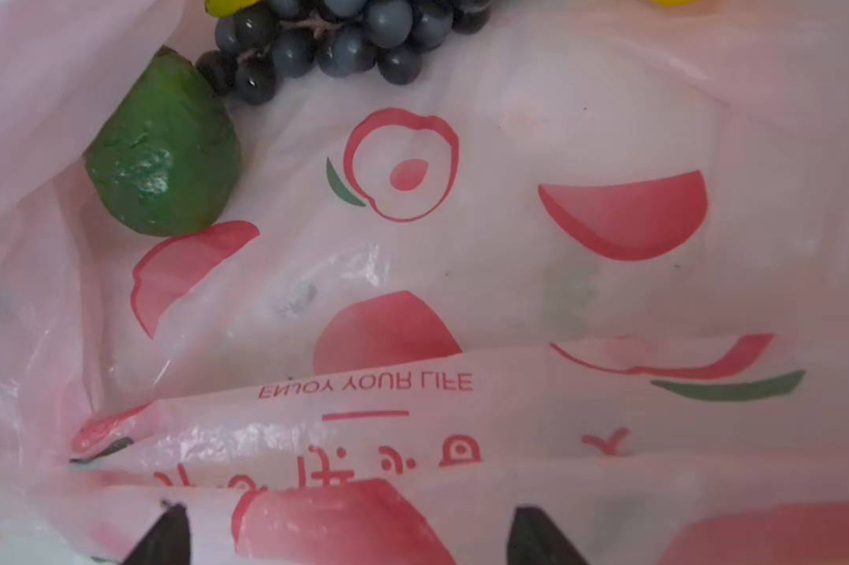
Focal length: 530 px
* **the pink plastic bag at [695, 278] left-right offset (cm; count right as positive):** 12.6
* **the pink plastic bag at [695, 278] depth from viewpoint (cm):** 19.7
